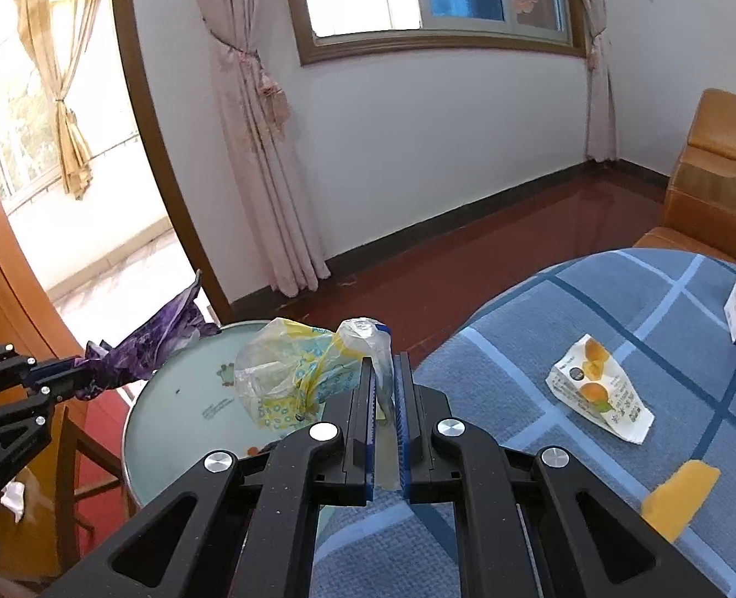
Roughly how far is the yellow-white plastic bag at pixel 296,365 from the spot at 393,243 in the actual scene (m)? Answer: 1.37
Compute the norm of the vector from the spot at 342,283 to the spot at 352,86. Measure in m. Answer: 0.79
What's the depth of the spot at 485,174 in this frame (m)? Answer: 1.55
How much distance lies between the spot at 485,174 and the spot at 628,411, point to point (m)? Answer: 1.61
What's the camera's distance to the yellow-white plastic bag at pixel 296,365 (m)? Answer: 0.14
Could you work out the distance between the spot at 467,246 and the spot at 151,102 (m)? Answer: 1.40
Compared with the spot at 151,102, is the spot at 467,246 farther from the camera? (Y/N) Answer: Y
